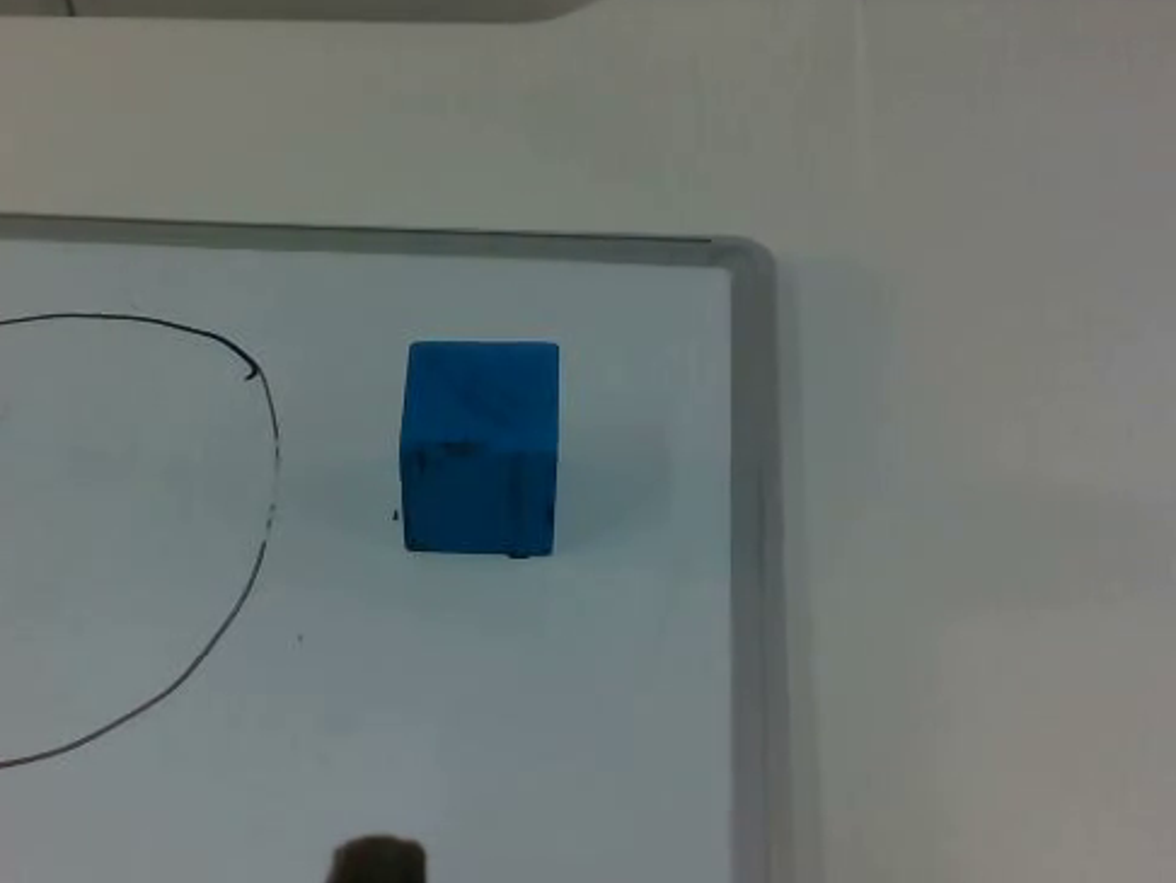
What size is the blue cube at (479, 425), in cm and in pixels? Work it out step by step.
True size ≈ 6.7 cm
Endpoints: (479, 342), (479, 552)
Apparent size = 552 − 342 = 210 px
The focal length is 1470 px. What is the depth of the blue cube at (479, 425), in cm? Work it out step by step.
Distance = focal length × true size ÷ apparent size = 1470 × 6.7 ÷ 210 = 46.9 cm
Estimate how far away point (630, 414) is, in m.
0.511
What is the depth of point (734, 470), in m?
0.491
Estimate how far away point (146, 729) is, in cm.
44.0
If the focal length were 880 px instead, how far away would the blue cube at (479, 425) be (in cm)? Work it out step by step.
Distance = focal length × true size ÷ apparent size = 880 × 6.7 ÷ 210 = 28.1 cm
